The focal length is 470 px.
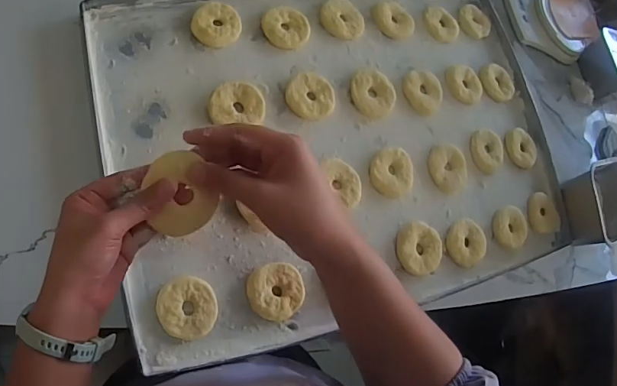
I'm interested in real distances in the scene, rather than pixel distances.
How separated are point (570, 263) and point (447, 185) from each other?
28.2 centimetres

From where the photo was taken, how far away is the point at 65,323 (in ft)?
0.939

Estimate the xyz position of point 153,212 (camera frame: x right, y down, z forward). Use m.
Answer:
(-0.110, 0.014, 0.322)

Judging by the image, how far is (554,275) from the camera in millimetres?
638

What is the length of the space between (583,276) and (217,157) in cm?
62.3

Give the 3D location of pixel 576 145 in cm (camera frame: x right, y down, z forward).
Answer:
(47.2, -8.0, 71.8)

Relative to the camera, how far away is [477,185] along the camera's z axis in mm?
603

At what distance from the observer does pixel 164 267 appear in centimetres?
43.9

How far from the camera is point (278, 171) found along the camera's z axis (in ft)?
1.089

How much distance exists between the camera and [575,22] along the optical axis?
76.4cm

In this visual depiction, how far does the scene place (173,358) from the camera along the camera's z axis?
42.2 centimetres

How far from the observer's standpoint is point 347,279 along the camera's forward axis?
336 millimetres

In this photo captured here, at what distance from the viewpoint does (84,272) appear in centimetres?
29.3

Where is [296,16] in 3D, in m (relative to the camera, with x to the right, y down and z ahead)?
(-0.007, -0.215, 0.555)

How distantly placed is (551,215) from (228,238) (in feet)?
1.573
